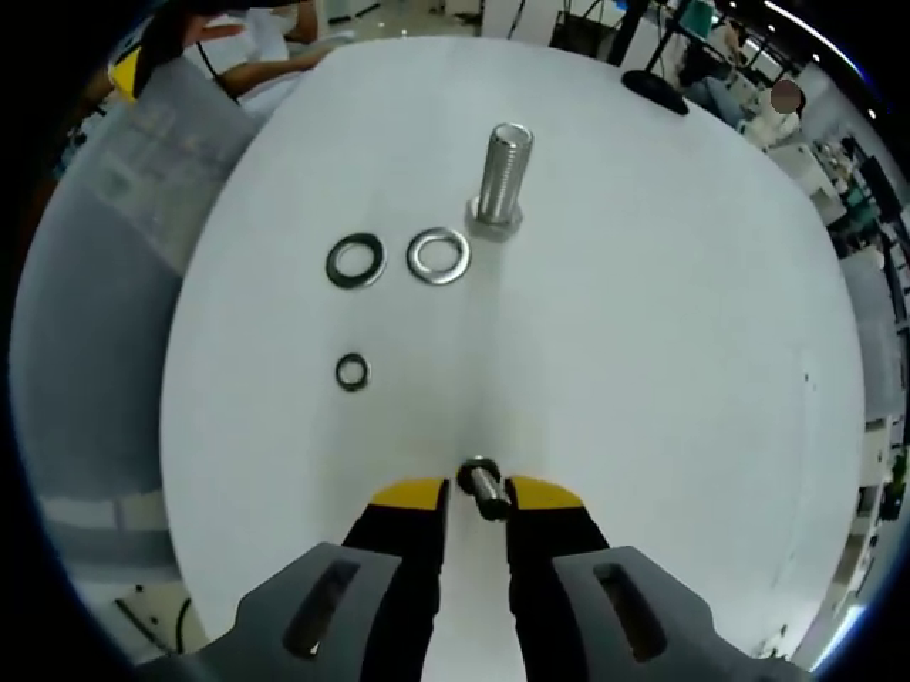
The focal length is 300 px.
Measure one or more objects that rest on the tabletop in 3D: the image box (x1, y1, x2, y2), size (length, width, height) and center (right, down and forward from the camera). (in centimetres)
1. large silver bolt: [468, 122, 533, 242], [2.5, 2.3, 6.5], [2.1, -7.2, 13.3] cm

